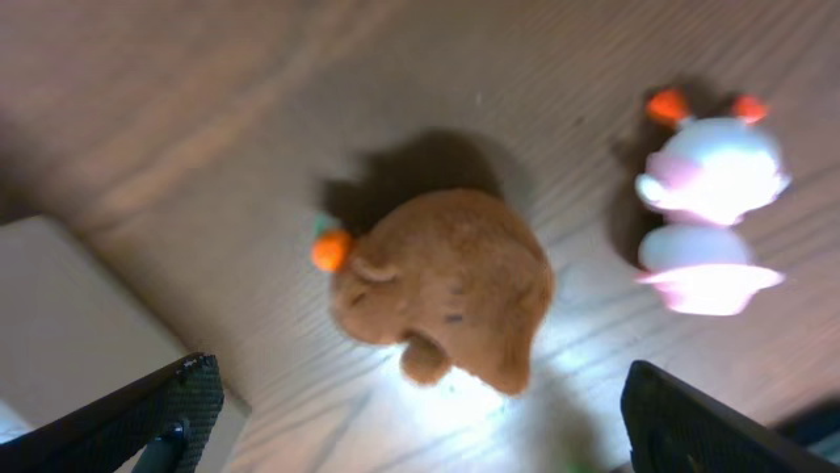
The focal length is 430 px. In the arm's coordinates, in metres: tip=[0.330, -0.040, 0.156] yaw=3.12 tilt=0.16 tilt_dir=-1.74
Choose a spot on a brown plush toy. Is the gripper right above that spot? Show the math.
Brown plush toy: at (444, 276)
Going straight down, the gripper lands at: (411, 248)
Gap right in the image ~ 0.015 m
Gap up in the image ~ -0.012 m
Image right, in the arm's axes = (cos(yaw), sin(yaw)) = (cos(3.12), sin(3.12)) = (-1.000, 0.022)
Image up, in the arm's axes = (-sin(yaw), cos(yaw)) = (-0.022, -1.000)
Move = gap right * image right + gap up * image up = 0.015 * (-1.000, 0.022) + (-0.012) * (-0.022, -1.000) = (-0.015, 0.012) m
New position = tip + move = (0.330, -0.040) + (-0.015, 0.012) = (0.315, -0.028) m
Length of the move = sqrt((-0.015)**2 + 0.012**2) = 0.019 m
Lined up (within 0.02 m)? 0.019 < 0.02, so yes
